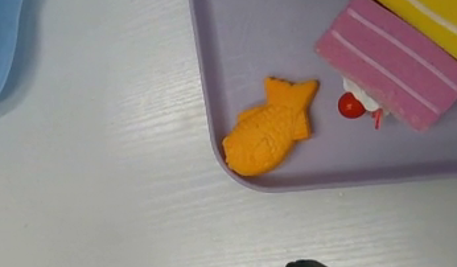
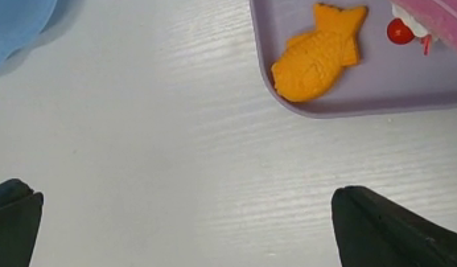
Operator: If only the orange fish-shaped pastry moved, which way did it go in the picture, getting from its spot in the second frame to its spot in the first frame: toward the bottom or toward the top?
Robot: toward the bottom
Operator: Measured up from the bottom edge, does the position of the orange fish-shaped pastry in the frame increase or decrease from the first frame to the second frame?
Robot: increase
